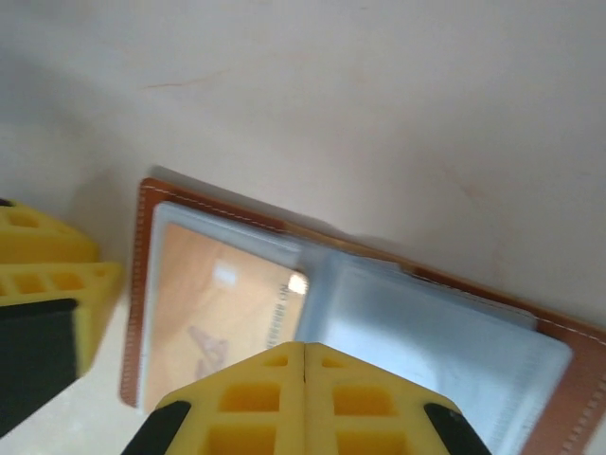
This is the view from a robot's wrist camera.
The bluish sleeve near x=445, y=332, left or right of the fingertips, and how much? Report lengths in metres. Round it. Right: 0.04 metres.
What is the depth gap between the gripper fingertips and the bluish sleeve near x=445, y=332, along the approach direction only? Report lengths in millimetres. ~14 millimetres.
